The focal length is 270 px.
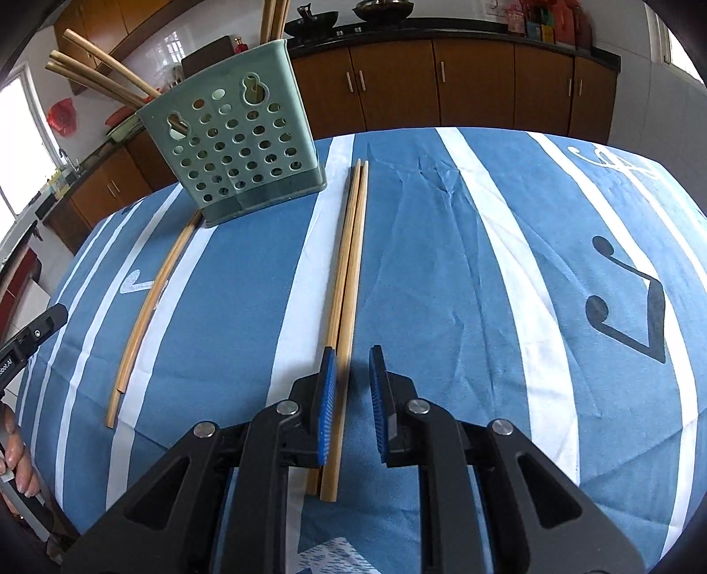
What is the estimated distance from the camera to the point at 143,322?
7.06 inches

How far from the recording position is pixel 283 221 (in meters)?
0.22

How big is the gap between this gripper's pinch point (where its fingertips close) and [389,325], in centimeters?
2.9

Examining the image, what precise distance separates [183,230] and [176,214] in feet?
0.19

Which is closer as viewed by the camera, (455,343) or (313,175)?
(455,343)

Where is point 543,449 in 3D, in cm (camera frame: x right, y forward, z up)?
(8.8, 8.7, -7.5)

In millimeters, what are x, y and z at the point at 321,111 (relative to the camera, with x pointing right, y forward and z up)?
(-158, 1138, 866)

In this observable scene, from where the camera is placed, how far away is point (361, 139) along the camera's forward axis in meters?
0.30

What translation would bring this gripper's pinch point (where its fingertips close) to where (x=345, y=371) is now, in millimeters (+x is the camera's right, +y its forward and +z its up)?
(-5, 2, -5)

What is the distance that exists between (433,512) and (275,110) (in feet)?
0.79

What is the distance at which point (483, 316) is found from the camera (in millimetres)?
136

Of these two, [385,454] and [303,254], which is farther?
[303,254]

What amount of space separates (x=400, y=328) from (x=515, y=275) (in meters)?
0.08

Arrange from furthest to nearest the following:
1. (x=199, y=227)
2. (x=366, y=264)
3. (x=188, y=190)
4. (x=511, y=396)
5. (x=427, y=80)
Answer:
1. (x=427, y=80)
2. (x=199, y=227)
3. (x=188, y=190)
4. (x=366, y=264)
5. (x=511, y=396)

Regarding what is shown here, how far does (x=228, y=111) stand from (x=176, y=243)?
0.14m

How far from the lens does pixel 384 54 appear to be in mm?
883

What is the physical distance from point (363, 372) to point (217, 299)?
120 mm

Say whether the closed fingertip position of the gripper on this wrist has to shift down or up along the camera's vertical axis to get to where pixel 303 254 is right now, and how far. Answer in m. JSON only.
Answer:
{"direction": "up", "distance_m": 0.060}

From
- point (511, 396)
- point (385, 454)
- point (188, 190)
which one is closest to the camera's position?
point (385, 454)

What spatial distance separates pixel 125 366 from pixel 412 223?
0.821 ft

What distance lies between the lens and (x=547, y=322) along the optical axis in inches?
4.86

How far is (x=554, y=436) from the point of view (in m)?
0.09

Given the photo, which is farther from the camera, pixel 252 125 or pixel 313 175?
pixel 313 175

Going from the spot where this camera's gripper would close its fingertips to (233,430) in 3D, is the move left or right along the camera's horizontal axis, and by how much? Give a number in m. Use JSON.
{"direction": "left", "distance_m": 0.039}

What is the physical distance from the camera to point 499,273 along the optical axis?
5.92 inches

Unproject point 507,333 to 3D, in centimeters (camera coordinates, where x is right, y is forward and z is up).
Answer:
(8.1, 12.7, -2.4)

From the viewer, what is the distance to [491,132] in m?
0.27
